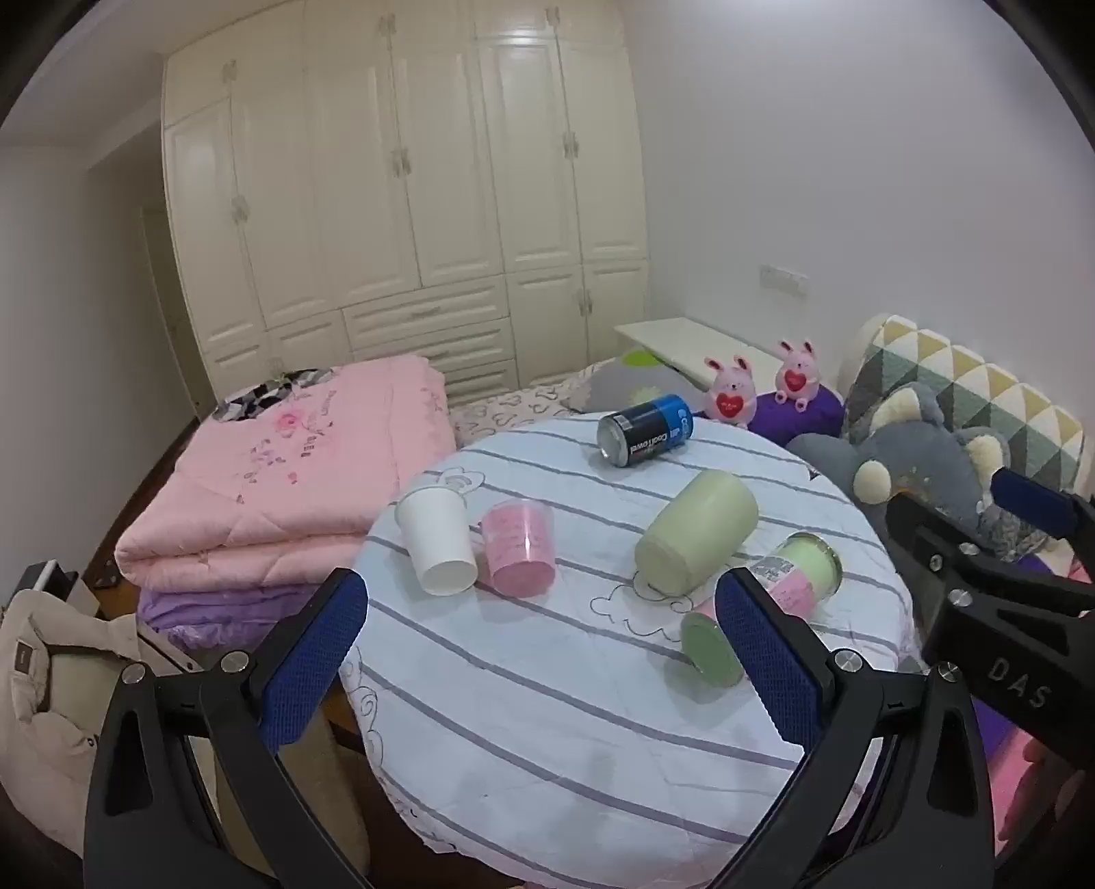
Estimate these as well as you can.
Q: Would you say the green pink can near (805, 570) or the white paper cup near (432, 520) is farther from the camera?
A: white paper cup
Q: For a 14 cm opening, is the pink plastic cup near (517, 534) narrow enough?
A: Yep
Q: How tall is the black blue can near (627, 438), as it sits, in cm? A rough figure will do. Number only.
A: 6
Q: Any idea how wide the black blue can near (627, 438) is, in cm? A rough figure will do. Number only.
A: 6
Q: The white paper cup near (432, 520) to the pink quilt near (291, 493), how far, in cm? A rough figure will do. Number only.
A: 61
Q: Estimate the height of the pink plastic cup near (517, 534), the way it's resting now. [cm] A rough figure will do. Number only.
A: 5
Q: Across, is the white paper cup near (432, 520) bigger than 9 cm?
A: Nope
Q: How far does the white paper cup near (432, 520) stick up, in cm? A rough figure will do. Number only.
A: 6
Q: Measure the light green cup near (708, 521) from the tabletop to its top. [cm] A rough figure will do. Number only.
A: 7
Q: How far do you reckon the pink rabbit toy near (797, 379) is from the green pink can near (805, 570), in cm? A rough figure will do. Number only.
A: 75
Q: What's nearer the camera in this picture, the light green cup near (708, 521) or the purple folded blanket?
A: light green cup
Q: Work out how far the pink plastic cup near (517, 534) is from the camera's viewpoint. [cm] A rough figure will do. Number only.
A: 35
